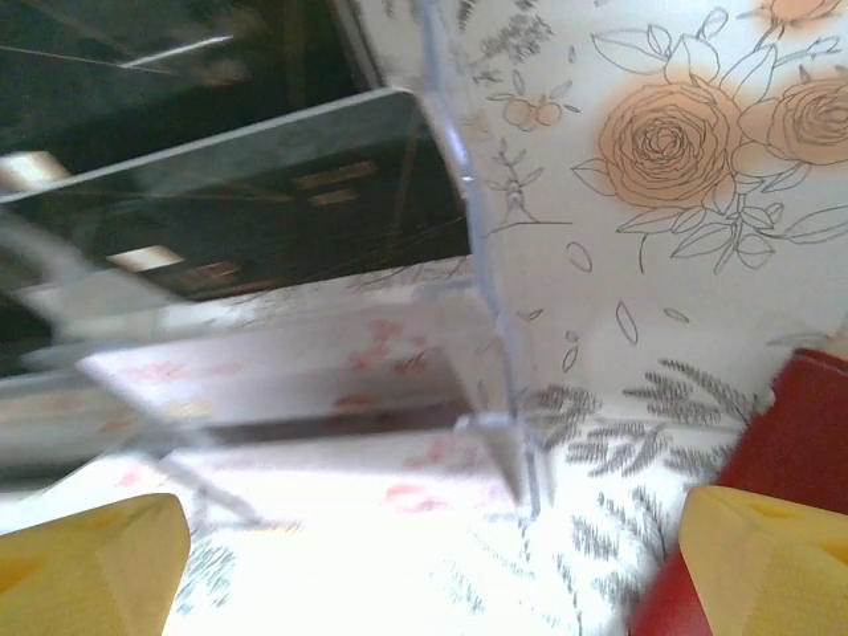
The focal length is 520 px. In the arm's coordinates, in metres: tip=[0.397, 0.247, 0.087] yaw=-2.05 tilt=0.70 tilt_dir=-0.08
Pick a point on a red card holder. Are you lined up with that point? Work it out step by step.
Red card holder: at (782, 452)
Spot straight below the gripper: (483, 487)
Gap right in the image ≈ 0.071 m
Gap up in the image ≈ 0.008 m
Image right, in the arm's axes = (cos(yaw), sin(yaw)) = (cos(-2.05), sin(-2.05)) = (-0.461, -0.887)
Image up, in the arm's axes = (-sin(yaw), cos(yaw)) = (0.887, -0.461)
Move = gap right × image right + gap up × image up = 0.071 × (-0.461, -0.887) + 0.008 × (0.887, -0.461) = (-0.026, -0.067) m
Goal = tip + move = (0.397, 0.247) + (-0.026, -0.067) = (0.371, 0.180) m
Distance to move = √((-0.026)² + (-0.067)²) = 0.072 m
Lined up (within 0.02 m)? 0.072 ≥ 0.02, so no
